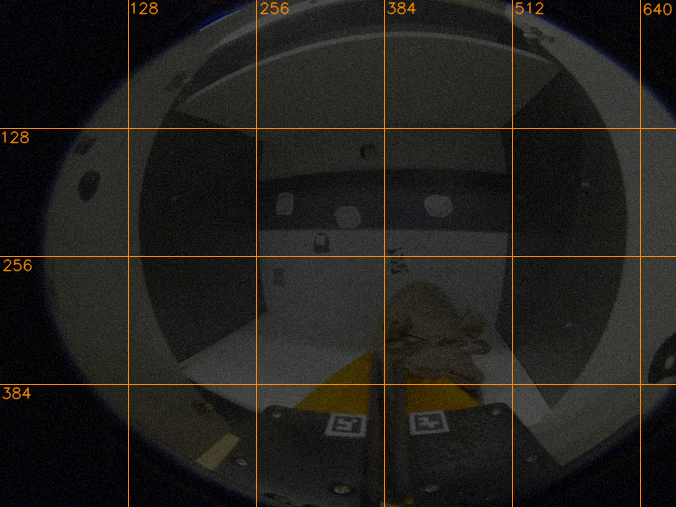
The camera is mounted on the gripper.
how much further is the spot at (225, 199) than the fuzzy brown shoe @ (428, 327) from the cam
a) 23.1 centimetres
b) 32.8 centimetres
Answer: a
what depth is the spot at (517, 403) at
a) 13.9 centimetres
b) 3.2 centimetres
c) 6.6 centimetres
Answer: a
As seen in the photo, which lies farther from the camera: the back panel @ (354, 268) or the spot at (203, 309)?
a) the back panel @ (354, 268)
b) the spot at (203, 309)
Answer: a
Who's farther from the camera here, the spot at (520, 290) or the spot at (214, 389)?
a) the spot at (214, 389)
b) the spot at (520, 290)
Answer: b
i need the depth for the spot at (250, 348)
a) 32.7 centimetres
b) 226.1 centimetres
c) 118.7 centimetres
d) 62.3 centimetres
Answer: a
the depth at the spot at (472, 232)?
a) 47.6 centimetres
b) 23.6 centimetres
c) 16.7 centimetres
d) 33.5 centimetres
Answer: d
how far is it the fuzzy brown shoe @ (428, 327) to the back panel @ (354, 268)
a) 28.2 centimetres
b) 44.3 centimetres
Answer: a
